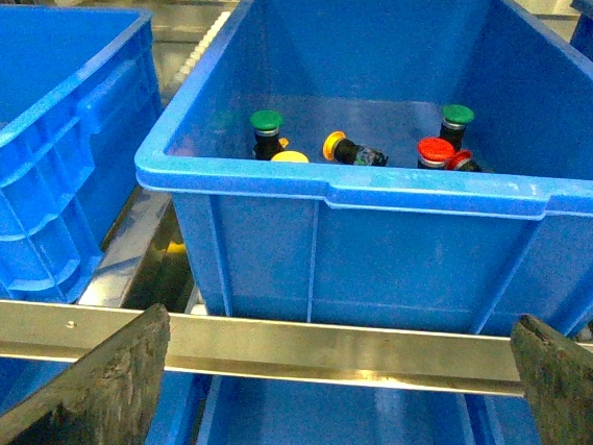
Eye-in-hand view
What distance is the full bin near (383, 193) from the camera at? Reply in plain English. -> The camera is 0.227 m from the full bin near (383, 193).
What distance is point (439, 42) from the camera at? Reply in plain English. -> The camera is 0.633 m from point (439, 42).
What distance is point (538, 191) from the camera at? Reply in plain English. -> The camera is 0.226 m from point (538, 191).
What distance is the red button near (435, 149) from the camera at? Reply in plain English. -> The camera is 0.480 m from the red button near (435, 149).
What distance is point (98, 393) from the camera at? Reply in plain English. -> The camera is 0.070 m from point (98, 393).
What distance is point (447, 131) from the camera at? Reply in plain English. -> The camera is 0.526 m from point (447, 131).
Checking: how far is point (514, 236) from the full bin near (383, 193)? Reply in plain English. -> Best guess: 0.094 m.
